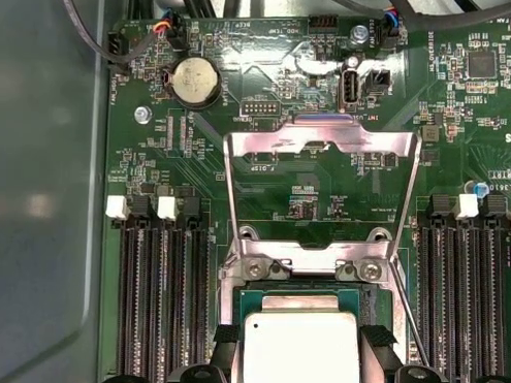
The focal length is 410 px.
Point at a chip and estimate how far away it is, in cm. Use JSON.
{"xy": [480, 60], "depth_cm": 17.3}
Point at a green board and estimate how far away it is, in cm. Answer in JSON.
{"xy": [317, 196], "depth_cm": 17.3}
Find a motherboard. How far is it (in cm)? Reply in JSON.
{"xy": [499, 99], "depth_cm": 17.2}
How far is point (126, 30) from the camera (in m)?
0.18
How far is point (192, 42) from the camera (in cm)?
18.2
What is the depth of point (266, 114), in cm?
17.7
